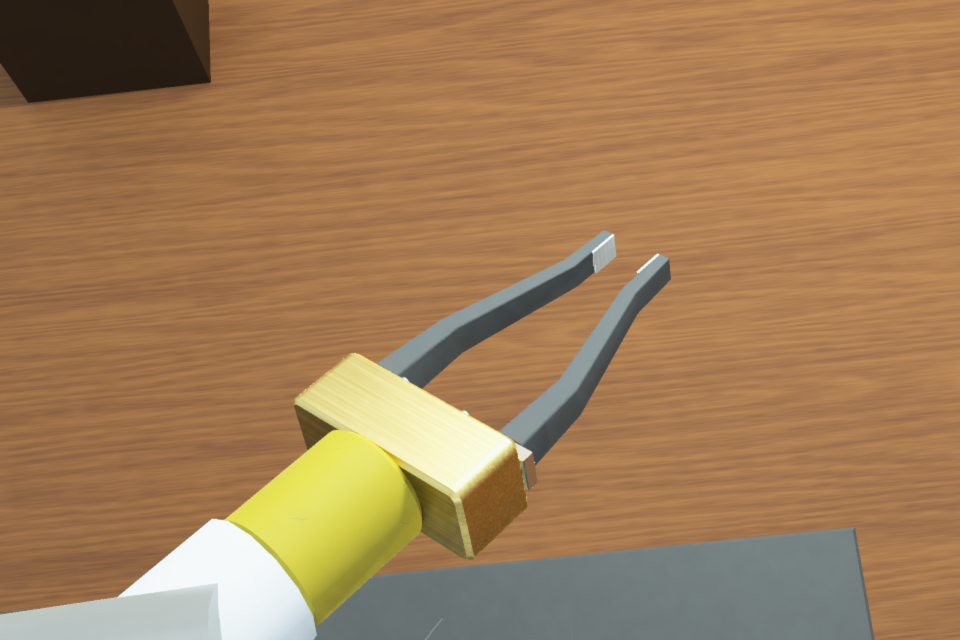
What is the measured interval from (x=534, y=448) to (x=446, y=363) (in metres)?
0.07

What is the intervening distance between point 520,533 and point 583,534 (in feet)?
0.23

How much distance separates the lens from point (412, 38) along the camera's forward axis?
77.76 inches

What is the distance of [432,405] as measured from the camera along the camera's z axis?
624 millimetres

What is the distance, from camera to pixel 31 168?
1948mm

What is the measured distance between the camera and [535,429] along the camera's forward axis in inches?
24.50

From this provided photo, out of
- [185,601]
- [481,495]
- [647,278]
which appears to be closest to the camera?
[185,601]

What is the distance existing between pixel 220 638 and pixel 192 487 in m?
1.26

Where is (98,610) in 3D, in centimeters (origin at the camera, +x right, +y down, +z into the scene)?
(-13.4, 10.2, 55.0)

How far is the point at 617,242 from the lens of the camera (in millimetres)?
1858

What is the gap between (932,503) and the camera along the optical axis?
1723 mm

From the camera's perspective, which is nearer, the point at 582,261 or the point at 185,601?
the point at 185,601

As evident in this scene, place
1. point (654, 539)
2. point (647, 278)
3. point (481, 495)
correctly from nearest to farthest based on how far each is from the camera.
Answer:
point (481, 495), point (647, 278), point (654, 539)

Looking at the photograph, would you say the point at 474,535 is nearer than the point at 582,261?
Yes

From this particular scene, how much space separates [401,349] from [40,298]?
1.31 metres

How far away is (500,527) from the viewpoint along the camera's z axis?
61.6 centimetres

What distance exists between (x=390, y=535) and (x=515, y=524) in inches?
45.63

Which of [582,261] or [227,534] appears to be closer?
[227,534]

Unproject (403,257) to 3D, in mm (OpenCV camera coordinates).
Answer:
(-91, -75, 1870)

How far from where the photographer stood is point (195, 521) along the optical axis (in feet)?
5.82

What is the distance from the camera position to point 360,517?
59.0cm

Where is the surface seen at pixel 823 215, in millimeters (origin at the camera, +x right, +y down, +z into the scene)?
(406, -124, 1852)

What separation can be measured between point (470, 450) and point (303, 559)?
0.251ft
